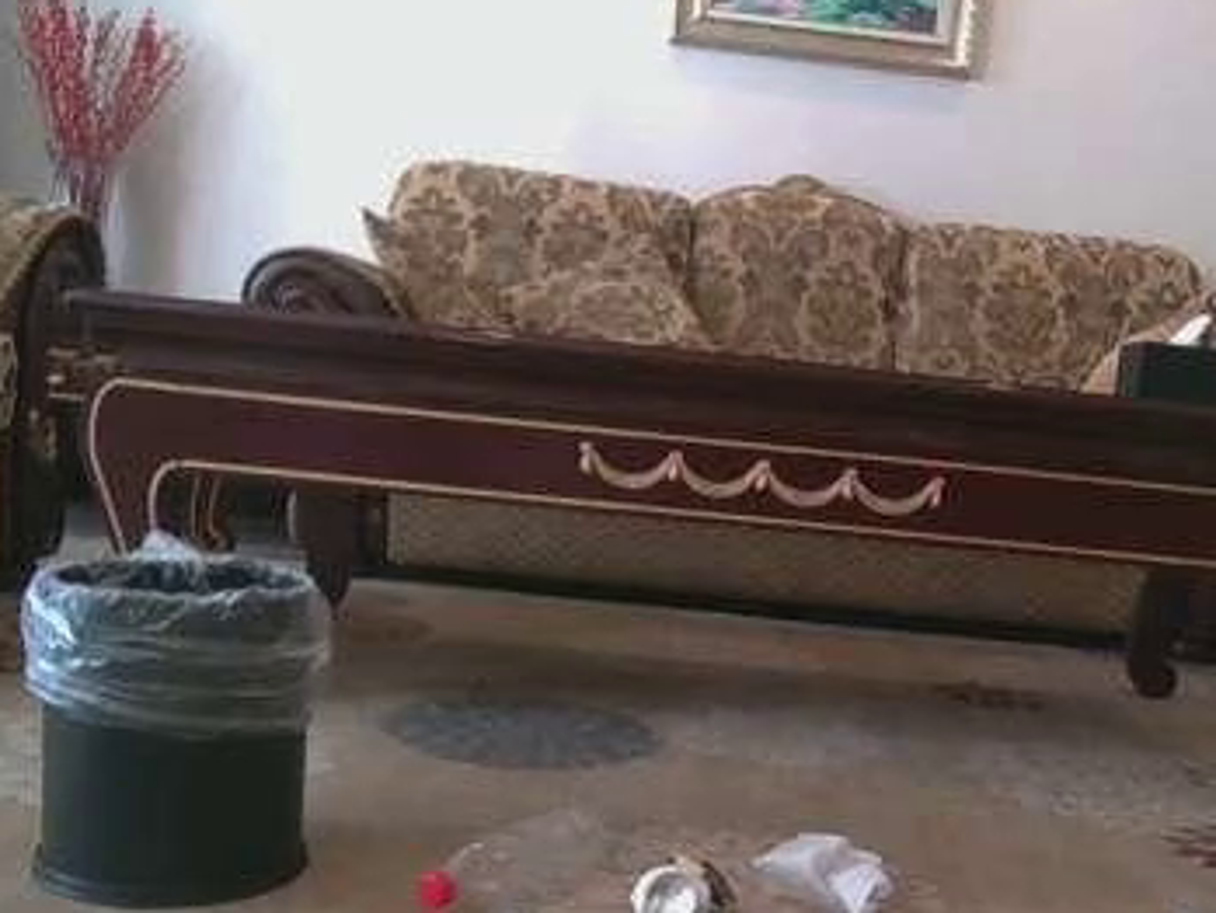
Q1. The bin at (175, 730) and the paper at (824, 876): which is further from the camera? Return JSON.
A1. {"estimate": "paper"}

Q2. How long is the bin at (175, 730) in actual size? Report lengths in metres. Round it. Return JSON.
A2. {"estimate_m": 0.3}

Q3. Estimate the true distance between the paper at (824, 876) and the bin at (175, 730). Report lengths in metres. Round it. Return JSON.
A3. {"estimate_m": 0.6}

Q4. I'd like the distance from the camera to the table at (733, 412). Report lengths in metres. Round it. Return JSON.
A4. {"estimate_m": 1.7}

